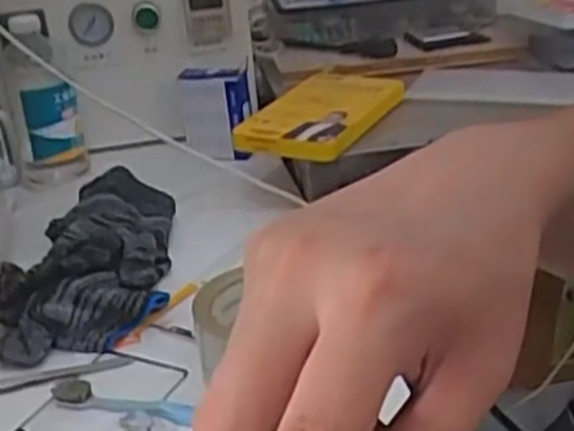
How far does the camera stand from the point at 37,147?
33.36 inches

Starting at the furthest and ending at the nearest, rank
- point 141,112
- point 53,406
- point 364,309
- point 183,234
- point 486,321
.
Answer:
point 141,112 → point 183,234 → point 53,406 → point 486,321 → point 364,309

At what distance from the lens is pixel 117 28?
0.90 m

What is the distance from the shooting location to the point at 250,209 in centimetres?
80.6

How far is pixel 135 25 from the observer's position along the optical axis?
897 mm

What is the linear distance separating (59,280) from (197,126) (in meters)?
0.32

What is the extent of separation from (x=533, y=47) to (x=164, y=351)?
572 millimetres

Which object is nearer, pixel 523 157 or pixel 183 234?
pixel 523 157

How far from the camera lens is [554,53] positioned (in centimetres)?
92.1

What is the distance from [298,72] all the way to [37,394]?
518 millimetres

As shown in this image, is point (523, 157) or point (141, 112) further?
point (141, 112)

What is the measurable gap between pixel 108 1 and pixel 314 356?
76.2cm

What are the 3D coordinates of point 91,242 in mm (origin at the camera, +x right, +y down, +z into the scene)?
(-152, 21, 662)

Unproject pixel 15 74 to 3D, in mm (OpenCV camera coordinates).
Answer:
(-276, -143, 872)

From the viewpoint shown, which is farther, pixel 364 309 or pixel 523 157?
pixel 523 157

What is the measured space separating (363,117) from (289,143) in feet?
0.27

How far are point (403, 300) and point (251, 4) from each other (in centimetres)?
92.9

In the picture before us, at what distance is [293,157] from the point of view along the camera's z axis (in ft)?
2.51

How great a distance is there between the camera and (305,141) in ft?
2.47

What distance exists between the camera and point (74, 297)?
60.9cm

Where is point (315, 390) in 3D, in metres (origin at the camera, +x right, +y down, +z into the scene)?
(0.007, 0.042, 0.202)

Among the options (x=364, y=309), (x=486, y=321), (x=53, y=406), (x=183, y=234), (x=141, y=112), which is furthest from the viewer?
(x=141, y=112)

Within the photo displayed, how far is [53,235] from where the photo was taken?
70.0 centimetres
